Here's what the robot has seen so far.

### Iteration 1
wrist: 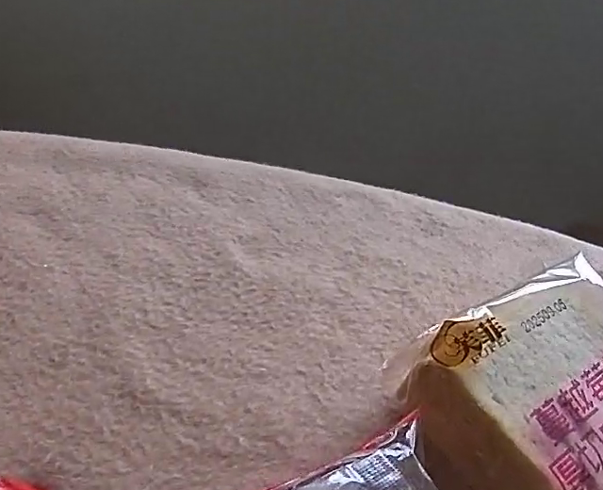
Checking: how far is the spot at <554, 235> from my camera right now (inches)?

11.7 in


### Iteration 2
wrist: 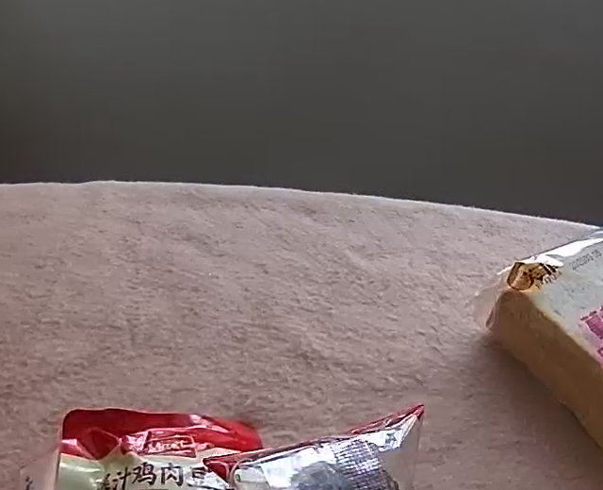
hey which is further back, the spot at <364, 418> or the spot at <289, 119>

the spot at <289, 119>


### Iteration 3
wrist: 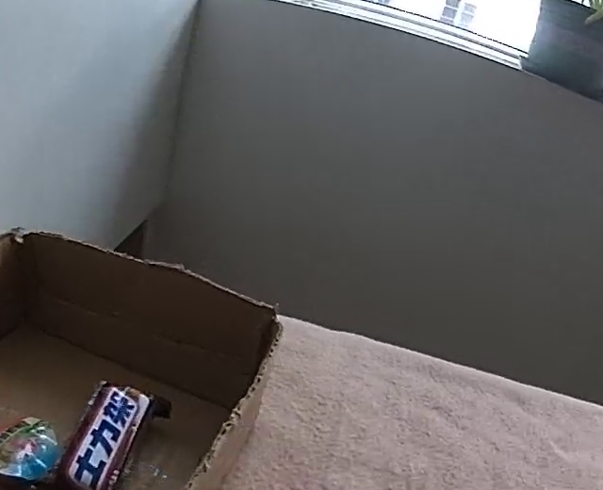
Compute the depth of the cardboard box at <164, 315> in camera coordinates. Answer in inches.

11.6 in

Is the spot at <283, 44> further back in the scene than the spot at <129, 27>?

yep

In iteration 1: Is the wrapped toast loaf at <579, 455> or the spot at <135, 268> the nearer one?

the wrapped toast loaf at <579, 455>


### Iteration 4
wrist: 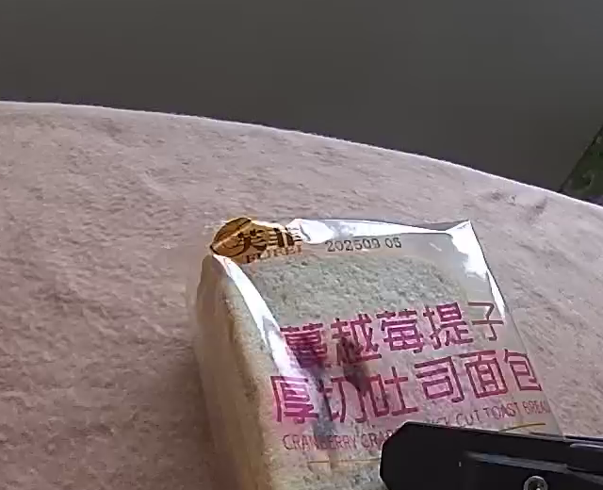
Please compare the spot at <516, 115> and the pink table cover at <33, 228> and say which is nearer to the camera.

the pink table cover at <33, 228>

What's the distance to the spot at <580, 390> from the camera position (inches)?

8.7 in

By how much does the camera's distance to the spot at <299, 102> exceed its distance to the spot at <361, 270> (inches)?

23.9 in

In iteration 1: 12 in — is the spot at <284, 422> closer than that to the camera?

yep

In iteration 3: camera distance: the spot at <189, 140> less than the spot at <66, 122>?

nope

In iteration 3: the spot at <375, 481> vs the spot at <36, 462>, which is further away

the spot at <375, 481>

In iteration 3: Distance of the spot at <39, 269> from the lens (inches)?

12.1 in

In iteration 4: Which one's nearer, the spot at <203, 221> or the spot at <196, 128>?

the spot at <203, 221>

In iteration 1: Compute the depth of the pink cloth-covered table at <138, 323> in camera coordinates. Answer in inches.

7.3 in

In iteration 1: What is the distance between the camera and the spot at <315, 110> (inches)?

28.5 in

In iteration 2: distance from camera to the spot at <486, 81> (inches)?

29.4 in

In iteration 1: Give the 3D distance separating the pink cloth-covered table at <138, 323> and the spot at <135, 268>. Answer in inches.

1.0 in

